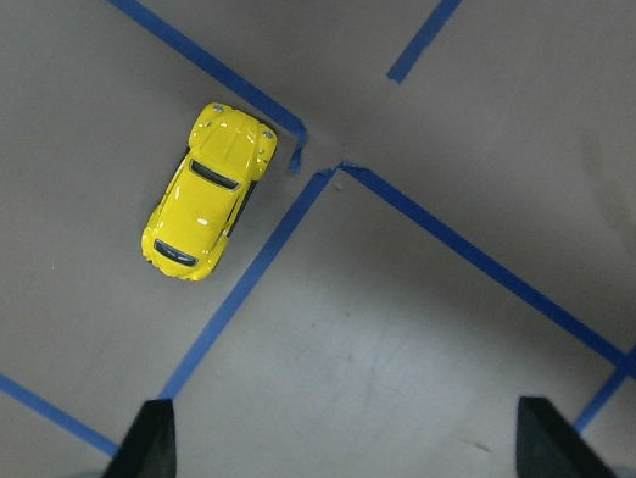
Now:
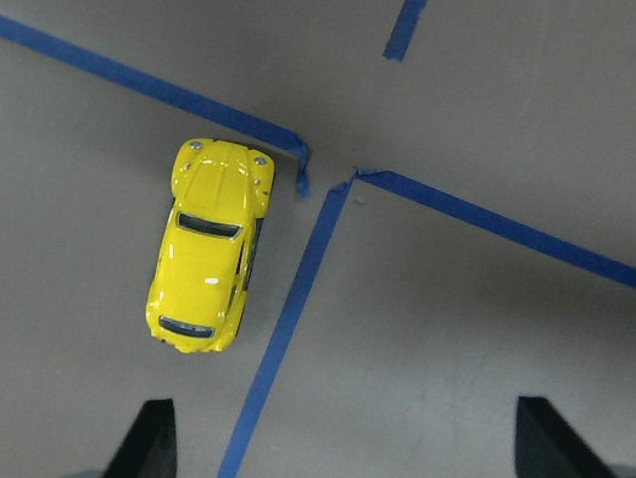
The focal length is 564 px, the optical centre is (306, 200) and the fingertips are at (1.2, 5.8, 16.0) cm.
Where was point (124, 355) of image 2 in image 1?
[114, 266]
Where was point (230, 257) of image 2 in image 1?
[226, 206]
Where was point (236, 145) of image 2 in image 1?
[250, 117]
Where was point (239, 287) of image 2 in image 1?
[225, 232]
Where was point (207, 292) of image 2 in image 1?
[199, 229]
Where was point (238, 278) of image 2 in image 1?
[227, 224]
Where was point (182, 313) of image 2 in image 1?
[174, 242]
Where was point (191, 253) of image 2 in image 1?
[195, 194]
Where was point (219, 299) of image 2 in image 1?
[208, 237]
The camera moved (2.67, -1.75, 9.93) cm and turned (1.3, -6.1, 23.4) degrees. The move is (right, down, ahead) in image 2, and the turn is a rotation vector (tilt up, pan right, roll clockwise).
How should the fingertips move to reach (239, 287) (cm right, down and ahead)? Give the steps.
Same point in image 1: (225, 232)
Lens distortion: small
Corrected for the turn = (225, 232) rotated by (-1.3, 6.1, -23.4) degrees = (306, 262)
Disparity in x = 306 − 239 = 67 px
Pixels from centre = 306 − 306 = 0 px
Depth = (focal length × move right − pixels from centre × move ahead) ÷ disparity = (564 × 2.67 − 0 × 9.93) ÷ 67 = (1505.88 − 0) ÷ 67 = 1505.88 ÷ 67 = 22.5 cm
Right of the camera = (x − centre x) × depth ÷ focal length = (239 − 306) × 22.5 ÷ 564 = -2.7 cm
Down from the camera = (y − centre y) × depth ÷ focal length = (287 − 200) × 22.5 ÷ 564 = 3.5 cm
Offset = (right, down, depth) − fingertips = (-2.7, 3.5, 22.5) − (1.2, 5.8, 16.0) = (-3.9, -2.3, 6.5) cm
Would closing now pinch that exact spot? no
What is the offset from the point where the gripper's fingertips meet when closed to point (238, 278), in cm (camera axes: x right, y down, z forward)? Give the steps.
Same point in image 1: (227, 224)
Lens distortion: small
Corrected for the turn = (227, 224) rotated by (-1.3, 6.1, -23.4) degrees = (304, 253)
Disparity in x = 304 − 238 = 66 px
Pixels from centre = 304 − 306 = -2 px
Depth = (focal length × move right − pixels from centre × move ahead) ÷ disparity = (564 × 2.67 − (-2) × 9.93) ÷ 66 = (1505.88 − (-19.86)) ÷ 66 = 1525.74 ÷ 66 = 23.1 cm
Right of the camera = (x − centre x) × depth ÷ focal length = (238 − 306) × 23.1 ÷ 564 = -2.8 cm
Down from the camera = (y − centre y) × depth ÷ focal length = (278 − 200) × 23.1 ÷ 564 = 3.2 cm
Offset = (right, down, depth) − fingertips = (-2.8, 3.2, 23.1) − (1.2, 5.8, 16.0) = (-4.0, -2.6, 7.1) cm
Would closing now pinch that exact spot? no
